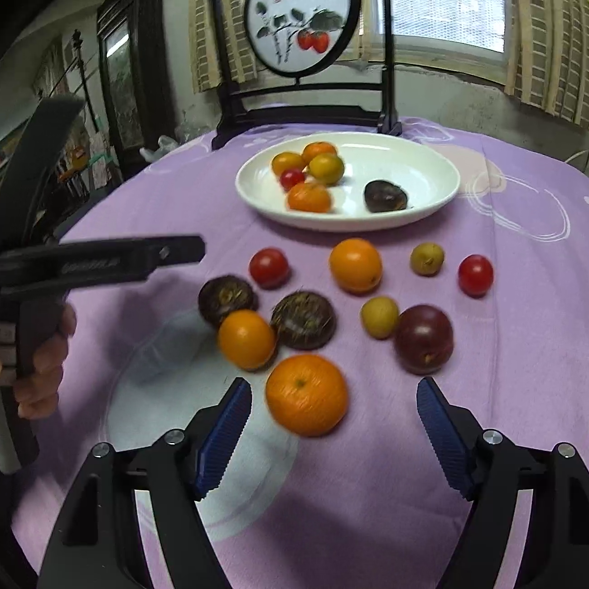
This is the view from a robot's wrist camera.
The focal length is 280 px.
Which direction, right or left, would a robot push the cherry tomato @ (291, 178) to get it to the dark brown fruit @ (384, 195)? Right.
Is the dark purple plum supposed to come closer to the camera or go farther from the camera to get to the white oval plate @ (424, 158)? Farther.
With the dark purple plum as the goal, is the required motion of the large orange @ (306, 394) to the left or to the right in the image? Right.
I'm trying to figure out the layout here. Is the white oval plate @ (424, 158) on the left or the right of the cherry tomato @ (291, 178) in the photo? Right.
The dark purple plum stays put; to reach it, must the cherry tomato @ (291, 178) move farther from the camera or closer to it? Closer.
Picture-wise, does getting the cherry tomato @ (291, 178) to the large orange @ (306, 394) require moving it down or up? Down.
